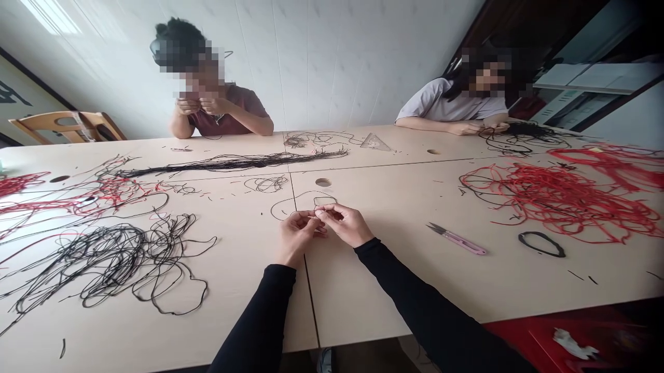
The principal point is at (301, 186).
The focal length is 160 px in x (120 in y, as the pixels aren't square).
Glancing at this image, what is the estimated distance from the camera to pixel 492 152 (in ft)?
2.134

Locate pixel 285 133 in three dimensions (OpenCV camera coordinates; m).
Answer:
(-0.084, -0.384, 0.888)

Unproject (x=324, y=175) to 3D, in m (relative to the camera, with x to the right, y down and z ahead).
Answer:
(0.079, -0.052, 0.554)

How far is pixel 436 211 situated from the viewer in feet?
1.352

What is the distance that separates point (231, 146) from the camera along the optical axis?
773 millimetres

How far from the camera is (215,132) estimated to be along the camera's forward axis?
2.885 feet

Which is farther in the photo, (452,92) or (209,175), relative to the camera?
(452,92)

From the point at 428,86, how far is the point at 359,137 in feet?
1.577

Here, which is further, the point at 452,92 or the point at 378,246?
the point at 452,92

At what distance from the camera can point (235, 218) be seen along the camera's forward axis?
409 mm

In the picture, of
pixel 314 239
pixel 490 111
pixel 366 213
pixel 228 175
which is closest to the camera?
pixel 314 239

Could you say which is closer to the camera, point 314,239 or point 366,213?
point 314,239

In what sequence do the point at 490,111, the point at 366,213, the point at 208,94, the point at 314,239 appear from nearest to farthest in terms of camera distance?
the point at 314,239 → the point at 366,213 → the point at 208,94 → the point at 490,111

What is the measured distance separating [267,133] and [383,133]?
0.599 metres

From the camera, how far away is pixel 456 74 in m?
0.778

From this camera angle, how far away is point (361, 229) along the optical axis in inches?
11.54

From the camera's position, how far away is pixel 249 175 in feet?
1.870

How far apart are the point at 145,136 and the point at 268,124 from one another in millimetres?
1560

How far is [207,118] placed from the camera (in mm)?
808

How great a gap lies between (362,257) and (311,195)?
244mm

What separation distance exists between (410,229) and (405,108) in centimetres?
92.0

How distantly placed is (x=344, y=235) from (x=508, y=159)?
798 millimetres

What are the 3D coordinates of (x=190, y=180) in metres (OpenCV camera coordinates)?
(-0.385, -0.033, 0.569)
